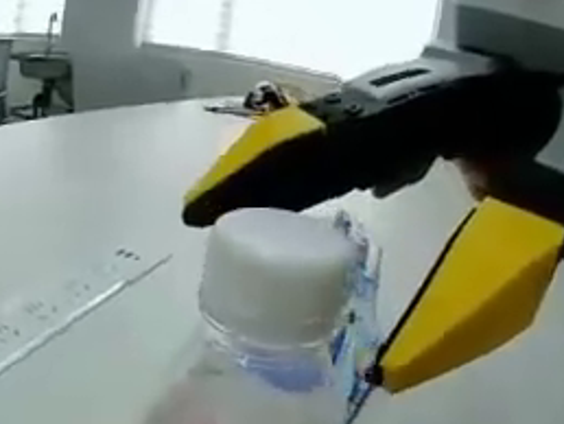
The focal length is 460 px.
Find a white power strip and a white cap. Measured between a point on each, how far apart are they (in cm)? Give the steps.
White power strip: pixel (38, 315), depth ~ 33.2 cm
White cap: pixel (274, 283), depth ~ 8.8 cm
Difference across the image ~ 17.3 cm
Depth difference = 33.2 - 8.8 = 24.4 cm
Straight-line distance = sqrt(difference across the image**2 + depth difference**2) = sqrt(17.3**2 + 24.4**2) = 29.9 cm
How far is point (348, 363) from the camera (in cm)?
33.6
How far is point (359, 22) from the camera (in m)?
2.140
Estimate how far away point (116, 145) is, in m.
0.837
